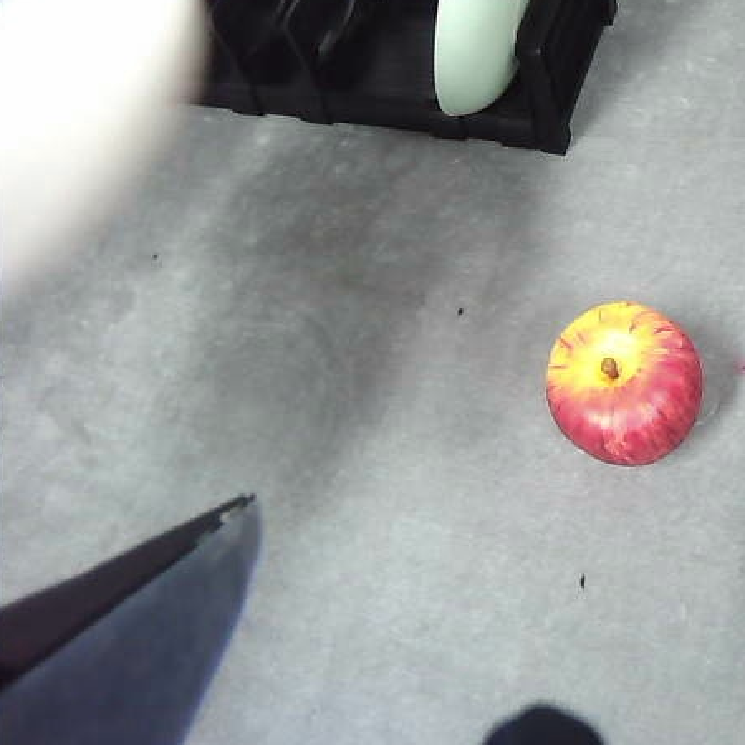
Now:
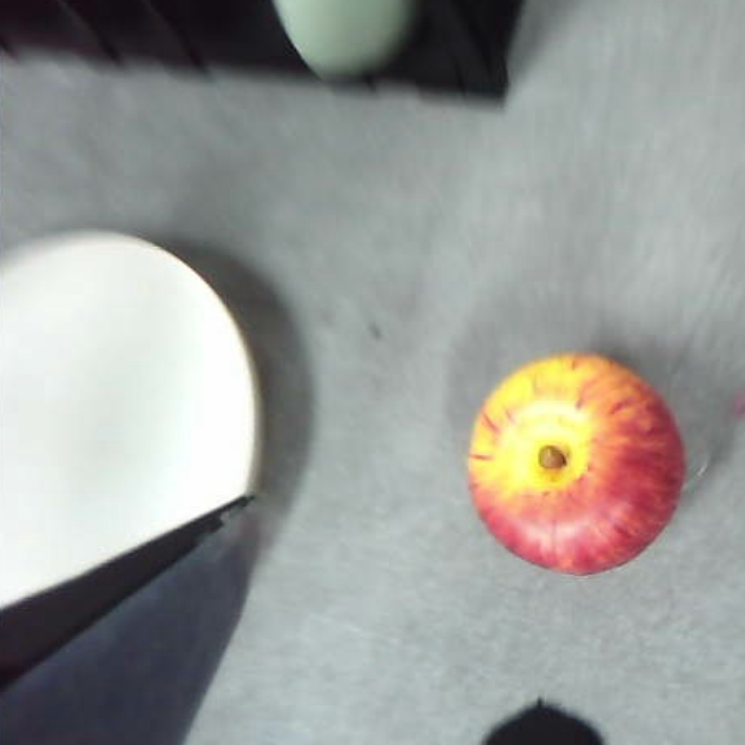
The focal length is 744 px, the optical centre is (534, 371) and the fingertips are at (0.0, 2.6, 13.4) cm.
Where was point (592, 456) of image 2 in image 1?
[640, 362]
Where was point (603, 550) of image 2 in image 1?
[647, 427]
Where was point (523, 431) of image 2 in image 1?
[590, 347]
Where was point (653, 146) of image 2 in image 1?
[678, 185]
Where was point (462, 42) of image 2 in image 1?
[545, 94]
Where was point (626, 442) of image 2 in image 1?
[666, 352]
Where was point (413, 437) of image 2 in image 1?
[487, 387]
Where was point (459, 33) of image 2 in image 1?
[544, 87]
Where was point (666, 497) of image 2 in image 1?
[691, 397]
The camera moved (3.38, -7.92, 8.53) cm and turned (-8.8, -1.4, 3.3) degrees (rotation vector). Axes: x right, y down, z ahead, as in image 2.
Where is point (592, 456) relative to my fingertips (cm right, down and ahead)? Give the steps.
In image 1: (640, 362)
Lens distortion: small
Corrected for the turn = (640, 362) rotated by (8.8, 1.4, -3.3) degrees = (656, 240)
Disparity in y = 240 - 456 = -216 px
Pixels from centre = 240 - 371 = -131 px
Depth = (focal length * move down - pixels from centre * move ahead) / disparity = (744 * (-7.92) - (-131) * 8.53) / (-216) = (-5892.48 - (-1117.43)) / (-216) = -4775.05 / (-216) = 22.1 cm
Right of the camera = (x - centre x) * depth / focal length = (592 - 534) * 22.1 / 744 = 1.7 cm
Down from the camera = (y - centre y) * depth / focal length = (456 - 371) * 22.1 / 744 = 2.5 cm
Offset = (right, down, depth) - fingertips = (1.7, 2.5, 22.1) - (0.0, 2.6, 13.4) = (1.7, -0.1, 8.7) cm
If I closed now, would that point be between the fingertips? no
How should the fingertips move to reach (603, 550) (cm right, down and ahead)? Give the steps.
In image 1: (647, 427)
Lens distortion: small
Corrected for the turn = (647, 427) rotated by (8.8, 1.4, -3.3) degrees = (666, 305)
Disparity in y = 305 - 550 = -245 px
Pixels from centre = 305 - 371 = -66 px
Depth = (focal length * move down - pixels from centre * move ahead) / disparity = (744 * (-7.92) - (-66) * 8.53) / (-245) = (-5892.48 - (-562.98)) / (-245) = -5329.5 / (-245) = 21.8 cm
Right of the camera = (x - centre x) * depth / focal length = (603 - 534) * 21.8 / 744 = 2.0 cm
Down from the camera = (y - centre y) * depth / focal length = (550 - 371) * 21.8 / 744 = 5.2 cm
Offset = (right, down, depth) - fingertips = (2.0, 5.2, 21.8) - (0.0, 2.6, 13.4) = (2.0, 2.6, 8.4) cm
If I closed now, would that point be between the fingertips? no
